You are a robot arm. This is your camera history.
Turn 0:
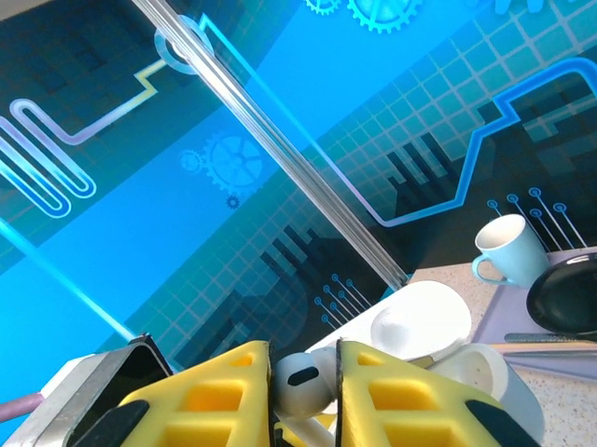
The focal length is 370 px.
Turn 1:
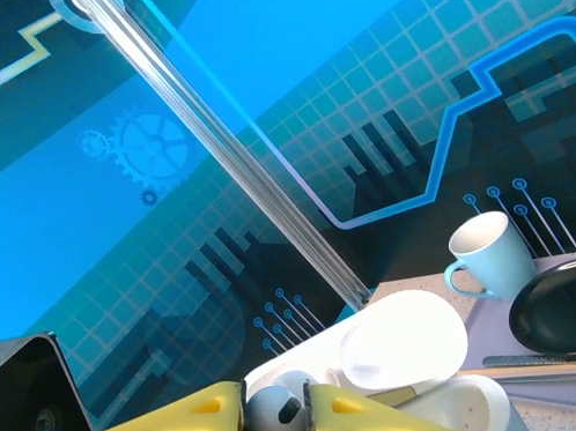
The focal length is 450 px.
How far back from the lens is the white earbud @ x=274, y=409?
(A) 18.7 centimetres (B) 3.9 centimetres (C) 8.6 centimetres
C

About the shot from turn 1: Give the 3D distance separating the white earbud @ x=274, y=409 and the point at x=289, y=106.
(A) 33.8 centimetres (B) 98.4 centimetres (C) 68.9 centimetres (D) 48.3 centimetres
C

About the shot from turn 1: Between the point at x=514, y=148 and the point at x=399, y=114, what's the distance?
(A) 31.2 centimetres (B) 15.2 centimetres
B

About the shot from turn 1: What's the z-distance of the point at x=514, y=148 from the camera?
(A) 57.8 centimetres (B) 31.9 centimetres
A

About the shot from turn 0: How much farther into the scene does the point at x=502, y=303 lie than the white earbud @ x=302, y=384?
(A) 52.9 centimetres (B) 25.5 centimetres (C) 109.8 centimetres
A

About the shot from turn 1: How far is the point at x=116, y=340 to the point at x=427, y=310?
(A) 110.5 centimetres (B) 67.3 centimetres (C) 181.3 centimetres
B

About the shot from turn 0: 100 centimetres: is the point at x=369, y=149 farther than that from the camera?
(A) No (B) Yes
A

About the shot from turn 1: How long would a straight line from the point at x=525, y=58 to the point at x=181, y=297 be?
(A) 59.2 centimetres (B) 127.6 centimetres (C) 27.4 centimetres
A

